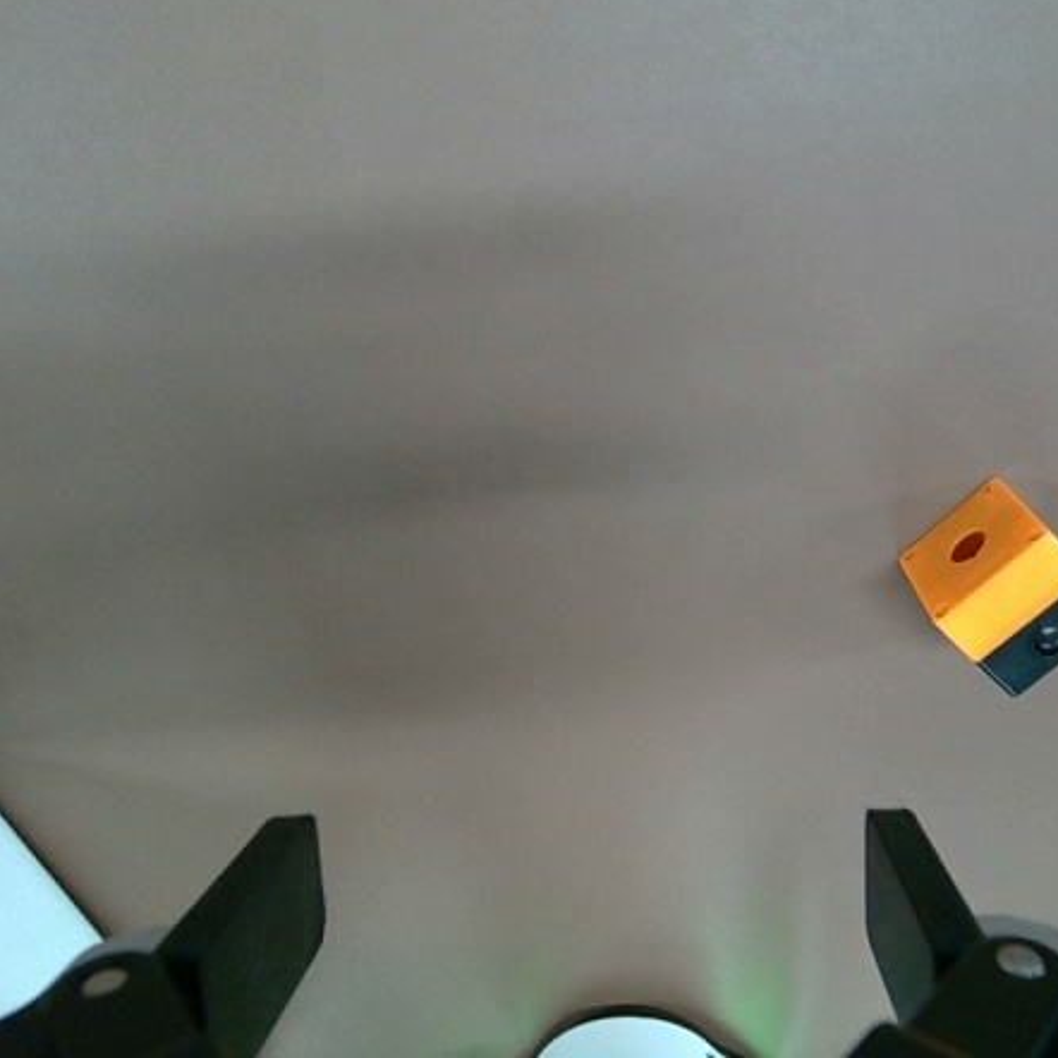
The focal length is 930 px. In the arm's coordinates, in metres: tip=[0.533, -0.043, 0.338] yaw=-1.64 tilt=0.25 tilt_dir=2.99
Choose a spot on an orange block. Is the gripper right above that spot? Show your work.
Orange block: pixel (992, 575)
Where the gripper would land: (638, 366)
Error right in the picture: about 0.172 m
Error up in the picture: about -0.089 m
Picture right, in the arm's axes = (cos(yaw), sin(yaw)) = (cos(-1.64), sin(-1.64)) = (-0.069, -0.998)
Picture up, in the arm's axes = (-sin(yaw), cos(yaw)) = (0.998, -0.069)
Move = error right * picture right + error up * picture up = 0.172 * (-0.069, -0.998) + (-0.089) * (0.998, -0.069) = (-0.101, -0.166) m
Goal = tip + move = (0.533, -0.043) + (-0.101, -0.166) = (0.432, -0.209) m
Length of the move = sqrt((-0.101)^2 + (-0.166)^2) = 0.194 m
Lined up (within 0.02 m)? 0.194 >= 0.02, so no
